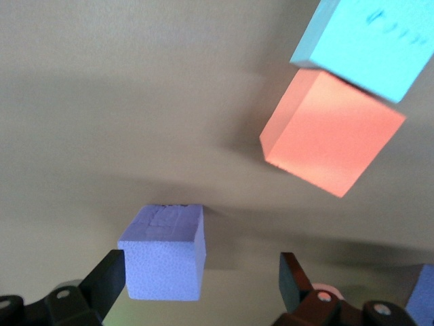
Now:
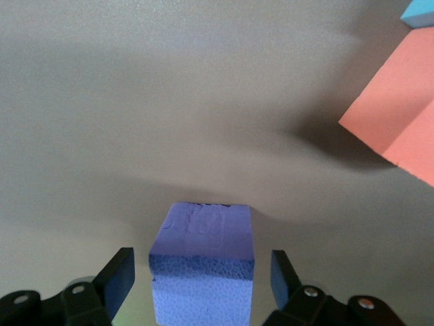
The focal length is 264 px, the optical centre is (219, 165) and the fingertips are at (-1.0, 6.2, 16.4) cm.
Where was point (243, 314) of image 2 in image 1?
[192, 285]
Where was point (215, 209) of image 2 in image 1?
[175, 208]
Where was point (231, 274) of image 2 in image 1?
[178, 252]
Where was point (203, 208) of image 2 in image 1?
[166, 208]
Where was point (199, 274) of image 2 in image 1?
[155, 254]
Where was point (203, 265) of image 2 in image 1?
[158, 247]
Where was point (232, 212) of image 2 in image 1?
[187, 210]
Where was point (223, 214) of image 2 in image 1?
[180, 212]
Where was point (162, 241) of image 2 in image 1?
[129, 232]
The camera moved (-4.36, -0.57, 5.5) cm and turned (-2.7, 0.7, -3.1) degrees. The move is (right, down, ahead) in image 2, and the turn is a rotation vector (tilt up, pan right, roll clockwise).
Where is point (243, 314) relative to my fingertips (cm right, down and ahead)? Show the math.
In image 1: (192, 285)
Lens distortion: small
With the camera's turn undone = (192, 285) rotated by (2.7, -0.7, 3.1) degrees = (183, 269)
Disparity in x = 183 - 243 = -60 px
Pixels from centre = 183 - 219 = -36 px
Depth = (focal length * move right - pixels from centre * move ahead) / disparity = (264 * (-4.36) - (-36) * 5.5) / (-60) = (-1151.04 - (-198)) / (-60) = -953.04 / (-60) = 15.9 cm
Right of the camera = (x - centre x) * depth / focal length = (243 - 219) * 15.9 / 264 = 1.4 cm
Down from the camera = (y - centre y) * depth / focal length = (314 - 165) * 15.9 / 264 = 9.0 cm
Offset = (right, down, depth) - fingertips = (1.4, 9.0, 15.9) - (-1.0, 6.2, 16.4) = (2.4, 2.8, -0.5) cm
If I closed now, would that point be between the fingertips? no
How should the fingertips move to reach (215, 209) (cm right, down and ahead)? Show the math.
In image 1: (175, 208)
Lens distortion: small
With the camera's turn undone = (175, 208) rotated by (2.7, -0.7, 3.1) degrees = (170, 193)
Disparity in x = 170 - 215 = -45 px
Pixels from centre = 170 - 219 = -49 px
Depth = (focal length * move right - pixels from centre * move ahead) / disparity = (264 * (-4.36) - (-49) * 5.5) / (-45) = (-1151.04 - (-269.5)) / (-45) = -881.54 / (-45) = 19.6 cm
Right of the camera = (x - centre x) * depth / focal length = (215 - 219) * 19.6 / 264 = -0.3 cm
Down from the camera = (y - centre y) * depth / focal length = (209 - 165) * 19.6 / 264 = 3.3 cm
Offset = (right, down, depth) - fingertips = (-0.3, 3.3, 19.6) - (-1.0, 6.2, 16.4) = (0.7, -2.9, 3.2) cm
If I closed now, would that point be between the fingertips? no
